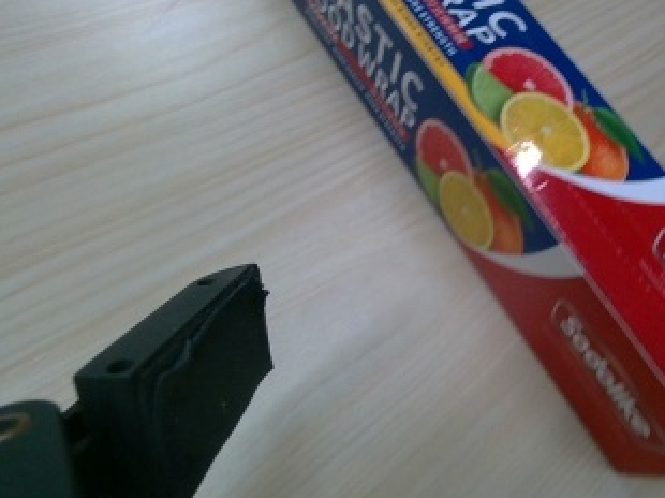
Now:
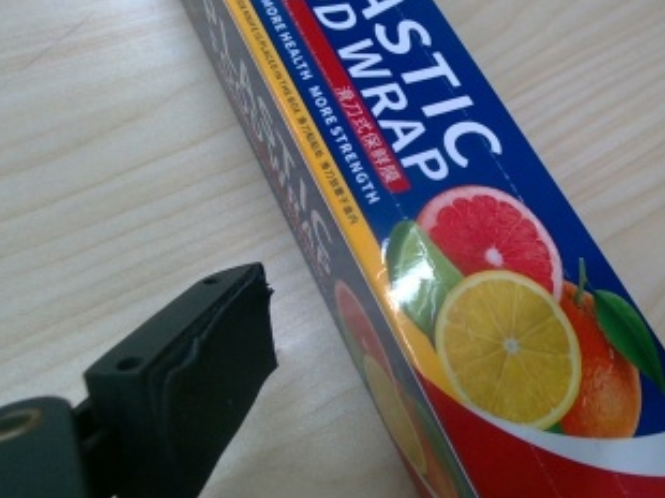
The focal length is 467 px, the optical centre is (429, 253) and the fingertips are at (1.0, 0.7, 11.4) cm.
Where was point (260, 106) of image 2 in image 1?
[359, 13]
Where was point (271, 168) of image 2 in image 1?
[358, 67]
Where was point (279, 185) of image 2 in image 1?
[365, 77]
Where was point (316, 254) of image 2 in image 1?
[400, 117]
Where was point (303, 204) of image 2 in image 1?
[394, 77]
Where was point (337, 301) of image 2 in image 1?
[418, 145]
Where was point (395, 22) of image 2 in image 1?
out of view
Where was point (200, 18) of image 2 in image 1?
out of view
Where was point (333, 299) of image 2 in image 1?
[415, 145]
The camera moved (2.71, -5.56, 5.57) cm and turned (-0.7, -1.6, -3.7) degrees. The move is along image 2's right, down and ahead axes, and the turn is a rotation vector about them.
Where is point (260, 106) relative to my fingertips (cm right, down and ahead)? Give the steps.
In image 1: (359, 13)
Lens distortion: small
Without the rotation = (359, 13) rotated by (0.7, 1.6, 3.7) degrees = (388, 3)
Parallax in x = 388 − 260 = 128 px
Pixels from centre = 388 − 429 = -41 px
Depth = (focal length × move right − pixels from centre × move ahead) ÷ parallax = (467 × 2.71 − (-41) × 5.57) ÷ 128 = (1265.57 − (-228.37)) ÷ 128 = 1493.94 ÷ 128 = 11.7 cm
Right of the camera = (x − centre x) × depth ÷ focal length = (260 − 429) × 11.7 ÷ 467 = -4.2 cm
Down from the camera = (y − centre y) × depth ÷ focal length = (106 − 253) × 11.7 ÷ 467 = -3.7 cm
Offset = (right, down, depth) − fingertips = (-4.2, -3.7, 11.7) − (1.0, 0.7, 11.4) = (-5.2, -4.4, 0.3) cm
If I closed now, would that point be between the fingertips? no
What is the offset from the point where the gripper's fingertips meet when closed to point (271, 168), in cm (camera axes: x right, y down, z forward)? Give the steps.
In image 1: (358, 67)
Lens distortion: small
Without the rotation = (358, 67) rotated by (0.7, 1.6, 3.7) degrees = (383, 57)
Parallax in x = 383 − 271 = 112 px
Pixels from centre = 383 − 429 = -46 px
Depth = (focal length × move right − pixels from centre × move ahead) ÷ parallax = (467 × 2.71 − (-46) × 5.57) ÷ 112 = (1265.57 − (-256.22)) ÷ 112 = 1521.79 ÷ 112 = 13.6 cm
Right of the camera = (x − centre x) × depth ÷ focal length = (271 − 429) × 13.6 ÷ 467 = -4.6 cm
Down from the camera = (y − centre y) × depth ÷ focal length = (168 − 253) × 13.6 ÷ 467 = -2.5 cm
Offset = (right, down, depth) − fingertips = (-4.6, -2.5, 13.6) − (1.0, 0.7, 11.4) = (-5.6, -3.2, 2.2) cm
If I closed now, would that point be between the fingertips? no
